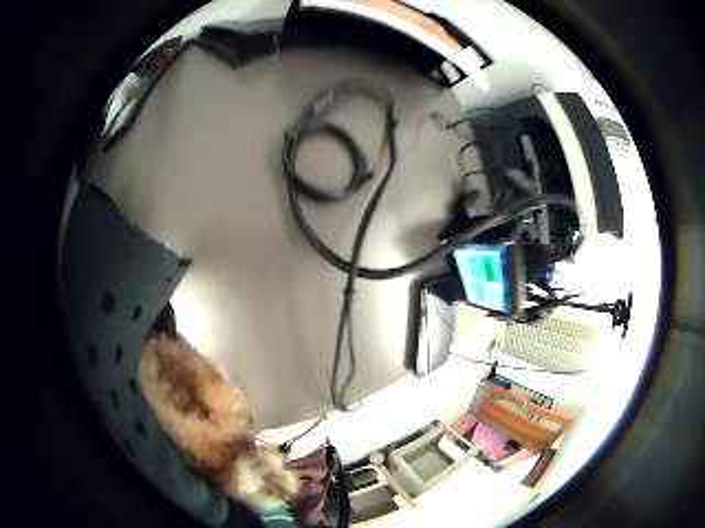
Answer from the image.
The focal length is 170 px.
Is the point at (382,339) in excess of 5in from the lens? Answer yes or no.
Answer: yes
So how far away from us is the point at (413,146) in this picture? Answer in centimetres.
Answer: 24.3cm
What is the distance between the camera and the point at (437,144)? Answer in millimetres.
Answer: 284mm
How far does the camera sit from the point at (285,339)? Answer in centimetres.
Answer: 14.7cm
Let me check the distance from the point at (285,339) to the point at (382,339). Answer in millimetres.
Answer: 131mm
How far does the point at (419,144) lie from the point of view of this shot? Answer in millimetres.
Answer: 253mm
